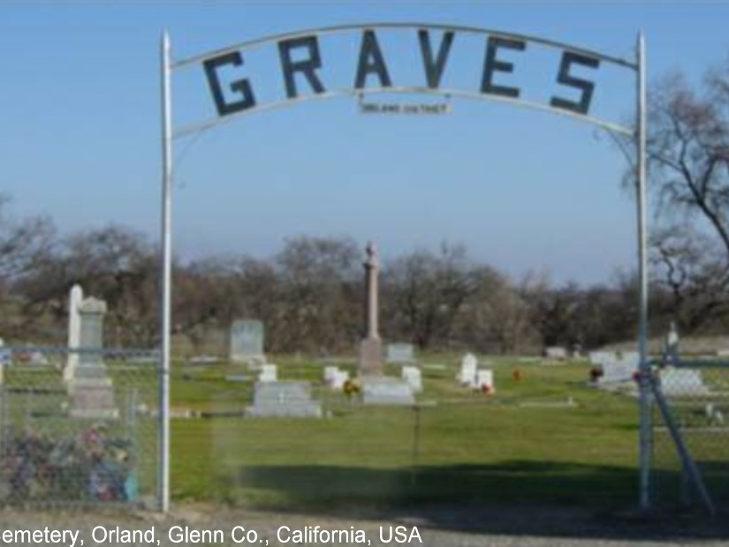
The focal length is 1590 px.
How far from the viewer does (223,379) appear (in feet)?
139

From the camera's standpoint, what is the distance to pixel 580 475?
1689 cm

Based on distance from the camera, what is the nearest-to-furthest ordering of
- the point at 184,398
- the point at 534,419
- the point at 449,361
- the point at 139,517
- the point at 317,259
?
the point at 139,517
the point at 534,419
the point at 184,398
the point at 449,361
the point at 317,259

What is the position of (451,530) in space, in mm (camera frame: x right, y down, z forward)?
(668, 1985, 12223)

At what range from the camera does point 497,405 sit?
107 feet

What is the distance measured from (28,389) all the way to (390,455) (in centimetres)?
490

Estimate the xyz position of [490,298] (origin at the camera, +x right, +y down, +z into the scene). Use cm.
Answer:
(604, 118, 7564)

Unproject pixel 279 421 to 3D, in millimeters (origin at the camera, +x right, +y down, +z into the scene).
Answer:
(-1426, 2497, 26692)

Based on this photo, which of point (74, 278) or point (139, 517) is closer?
point (139, 517)

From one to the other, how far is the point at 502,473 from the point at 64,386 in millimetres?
11911

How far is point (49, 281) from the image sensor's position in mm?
73387

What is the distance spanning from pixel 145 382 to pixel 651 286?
4632 cm

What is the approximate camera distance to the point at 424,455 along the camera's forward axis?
19223 millimetres

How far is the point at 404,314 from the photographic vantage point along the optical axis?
74.1m

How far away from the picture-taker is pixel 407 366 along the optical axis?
4798cm

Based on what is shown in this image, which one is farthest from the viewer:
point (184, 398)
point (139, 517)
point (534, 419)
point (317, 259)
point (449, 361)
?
point (317, 259)

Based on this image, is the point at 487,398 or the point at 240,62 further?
the point at 487,398

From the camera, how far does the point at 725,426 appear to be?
25.1 meters

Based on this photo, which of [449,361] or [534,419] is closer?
[534,419]

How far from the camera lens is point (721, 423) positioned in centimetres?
2557

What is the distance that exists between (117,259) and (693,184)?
2699cm

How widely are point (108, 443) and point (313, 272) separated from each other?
184 feet

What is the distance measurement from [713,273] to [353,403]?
50.5m
